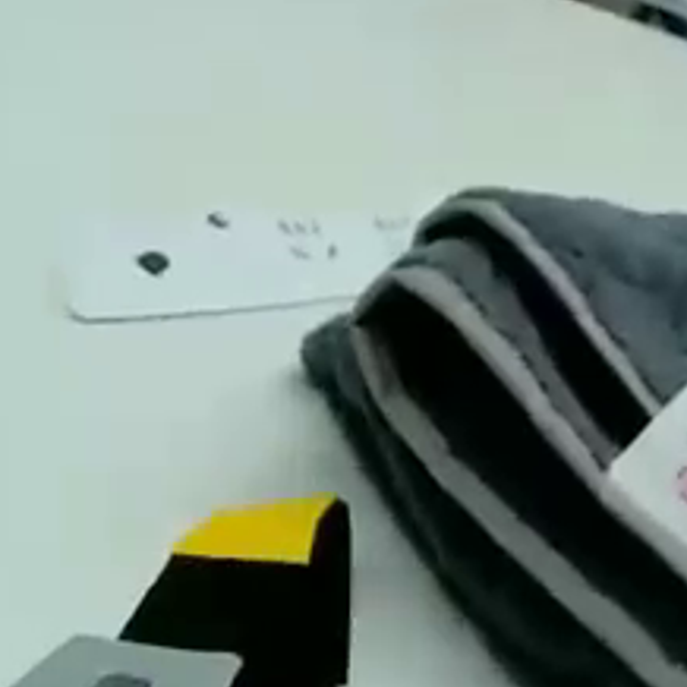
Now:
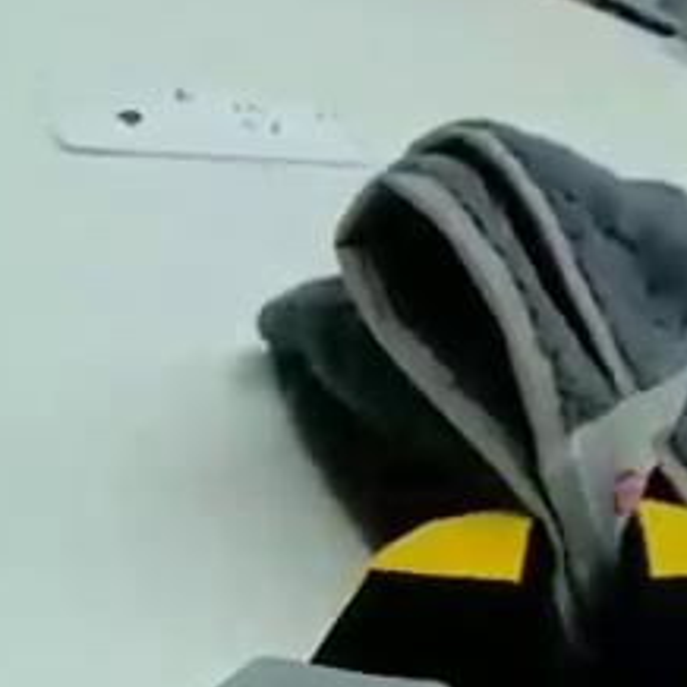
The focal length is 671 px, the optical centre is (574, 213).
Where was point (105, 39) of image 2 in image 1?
[116, 141]
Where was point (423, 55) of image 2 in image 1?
[486, 115]
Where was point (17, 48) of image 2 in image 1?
[9, 167]
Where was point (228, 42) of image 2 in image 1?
[264, 127]
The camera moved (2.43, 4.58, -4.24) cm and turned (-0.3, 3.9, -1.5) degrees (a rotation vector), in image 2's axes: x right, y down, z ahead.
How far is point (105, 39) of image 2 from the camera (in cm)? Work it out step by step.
Match in image 1: (116, 141)
Lens distortion: too large to triangulate
Depth ≈ 24.4 cm
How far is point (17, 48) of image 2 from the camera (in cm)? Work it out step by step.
Match in image 1: (9, 167)
Lens distortion: too large to triangulate
Depth ≈ 19.8 cm
